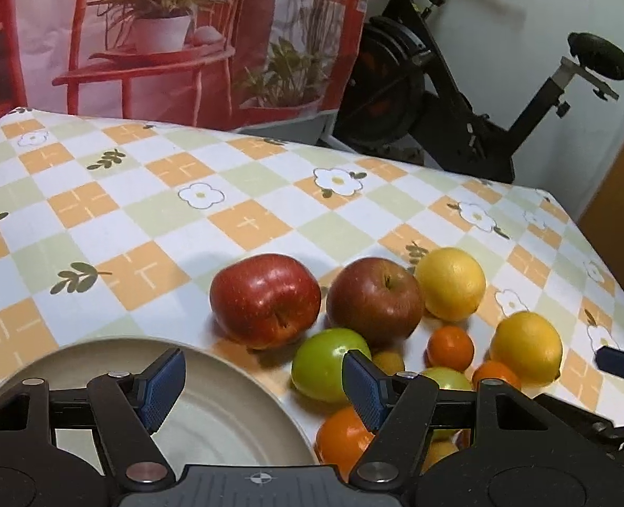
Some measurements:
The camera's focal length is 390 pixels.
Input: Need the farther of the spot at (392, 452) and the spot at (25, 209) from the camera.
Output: the spot at (25, 209)
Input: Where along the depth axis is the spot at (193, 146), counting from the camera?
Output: roughly 0.430 m
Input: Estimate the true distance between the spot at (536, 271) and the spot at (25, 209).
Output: roughly 0.544 m
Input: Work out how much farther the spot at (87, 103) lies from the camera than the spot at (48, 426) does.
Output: roughly 0.627 m
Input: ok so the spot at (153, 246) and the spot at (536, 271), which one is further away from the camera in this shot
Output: the spot at (536, 271)
